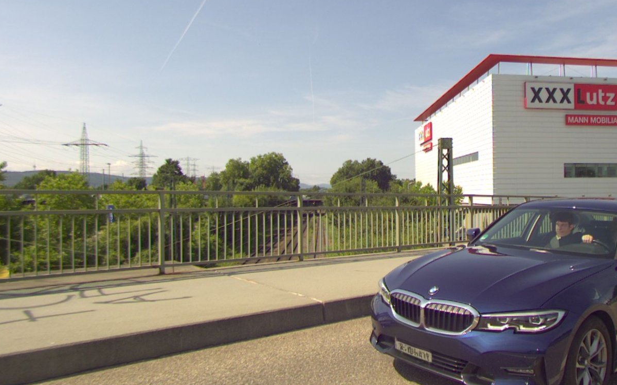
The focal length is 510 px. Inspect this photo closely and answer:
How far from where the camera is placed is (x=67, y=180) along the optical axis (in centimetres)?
6058

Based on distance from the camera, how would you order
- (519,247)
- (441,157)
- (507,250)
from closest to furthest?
(507,250) < (519,247) < (441,157)

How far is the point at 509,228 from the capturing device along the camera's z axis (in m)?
5.18

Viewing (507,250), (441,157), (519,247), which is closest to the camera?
(507,250)

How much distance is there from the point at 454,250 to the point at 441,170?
34.3ft

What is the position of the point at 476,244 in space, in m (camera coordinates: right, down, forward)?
(1.63, 0.48, 4.80)

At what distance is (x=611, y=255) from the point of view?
4021 mm

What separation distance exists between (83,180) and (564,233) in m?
67.0

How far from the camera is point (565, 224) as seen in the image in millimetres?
4806

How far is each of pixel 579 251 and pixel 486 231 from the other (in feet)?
4.25

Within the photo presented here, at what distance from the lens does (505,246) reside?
4453 mm

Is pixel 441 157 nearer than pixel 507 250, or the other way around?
pixel 507 250

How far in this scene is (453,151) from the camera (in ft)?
48.4

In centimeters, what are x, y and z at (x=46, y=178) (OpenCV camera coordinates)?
(-2962, -156, 6131)

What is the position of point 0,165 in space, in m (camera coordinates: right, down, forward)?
(-26.37, -2.31, 46.89)

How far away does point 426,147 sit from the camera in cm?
1492

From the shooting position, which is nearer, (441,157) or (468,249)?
(468,249)

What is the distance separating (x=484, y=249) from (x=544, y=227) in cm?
176

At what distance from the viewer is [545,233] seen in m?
5.70

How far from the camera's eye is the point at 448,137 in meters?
14.7

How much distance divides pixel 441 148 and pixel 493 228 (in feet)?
32.2

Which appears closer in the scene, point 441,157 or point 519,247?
point 519,247

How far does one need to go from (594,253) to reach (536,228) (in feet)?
5.67
